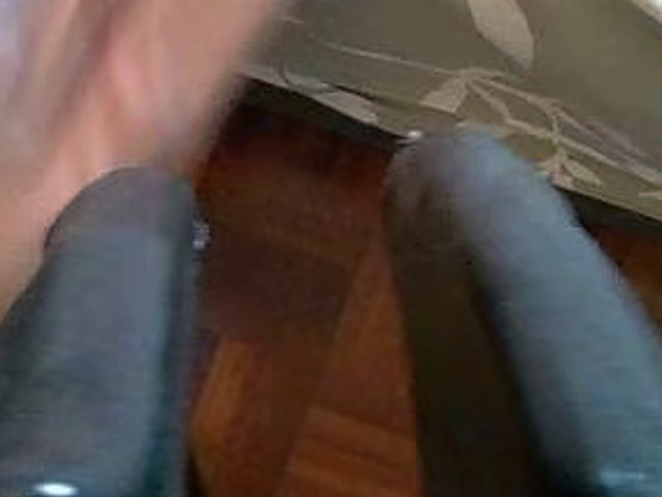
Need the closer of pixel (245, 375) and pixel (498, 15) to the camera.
Pixel (498, 15).
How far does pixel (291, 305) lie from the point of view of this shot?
Approx. 72.6 cm.
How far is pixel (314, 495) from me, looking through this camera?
Approx. 73.3 cm.
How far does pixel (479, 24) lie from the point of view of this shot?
Approx. 31.8 cm.
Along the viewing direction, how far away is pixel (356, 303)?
Approx. 73.4 cm.
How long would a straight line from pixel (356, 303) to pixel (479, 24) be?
Approx. 43.4 cm.
